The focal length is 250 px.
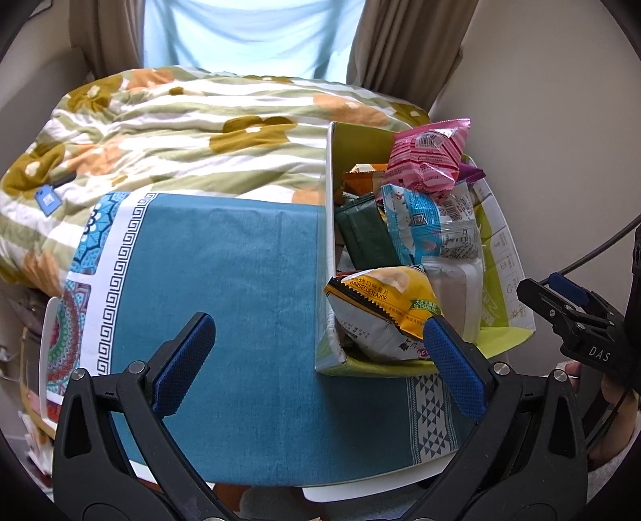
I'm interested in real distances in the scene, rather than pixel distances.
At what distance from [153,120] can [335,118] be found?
0.733 meters

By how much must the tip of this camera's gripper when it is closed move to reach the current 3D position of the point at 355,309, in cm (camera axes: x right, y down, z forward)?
(2.4, 0.9, 3.5)

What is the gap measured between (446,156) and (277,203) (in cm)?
27.6

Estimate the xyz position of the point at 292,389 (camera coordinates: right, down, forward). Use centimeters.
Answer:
(-3.4, 17.3, 26.1)

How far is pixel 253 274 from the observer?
33.4cm

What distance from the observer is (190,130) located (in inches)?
29.33

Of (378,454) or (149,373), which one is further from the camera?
(378,454)

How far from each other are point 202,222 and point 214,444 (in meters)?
0.320

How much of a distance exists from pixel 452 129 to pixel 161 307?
17.47 inches

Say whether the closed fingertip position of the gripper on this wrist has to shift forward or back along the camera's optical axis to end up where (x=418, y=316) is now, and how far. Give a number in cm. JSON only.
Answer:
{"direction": "forward", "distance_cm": 3.5}

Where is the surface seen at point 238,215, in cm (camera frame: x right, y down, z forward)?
(-13.1, -4.9, 37.9)

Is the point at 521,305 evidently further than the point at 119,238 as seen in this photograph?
No

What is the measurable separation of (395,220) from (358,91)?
45.71 inches

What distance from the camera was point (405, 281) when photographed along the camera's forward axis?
0.177m

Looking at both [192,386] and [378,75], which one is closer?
[192,386]

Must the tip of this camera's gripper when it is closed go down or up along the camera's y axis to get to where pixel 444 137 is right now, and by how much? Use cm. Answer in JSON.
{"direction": "up", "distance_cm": 16.5}

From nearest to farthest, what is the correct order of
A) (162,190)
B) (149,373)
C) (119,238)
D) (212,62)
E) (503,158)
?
(149,373) → (119,238) → (162,190) → (503,158) → (212,62)

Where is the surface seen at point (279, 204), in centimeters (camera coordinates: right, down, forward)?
(-7.0, -7.0, 41.1)

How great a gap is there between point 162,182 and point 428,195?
704 mm

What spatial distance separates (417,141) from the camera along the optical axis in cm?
27.4

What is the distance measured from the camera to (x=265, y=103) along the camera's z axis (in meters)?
0.856

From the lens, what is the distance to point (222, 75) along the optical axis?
3.406 feet

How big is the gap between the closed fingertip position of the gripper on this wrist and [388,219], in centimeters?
16.0

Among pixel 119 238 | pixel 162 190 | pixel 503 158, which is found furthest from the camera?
pixel 503 158

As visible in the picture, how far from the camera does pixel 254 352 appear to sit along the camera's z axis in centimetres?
27.7

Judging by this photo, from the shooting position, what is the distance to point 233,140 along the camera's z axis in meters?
0.727

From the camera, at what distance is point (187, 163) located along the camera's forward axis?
2.173 ft
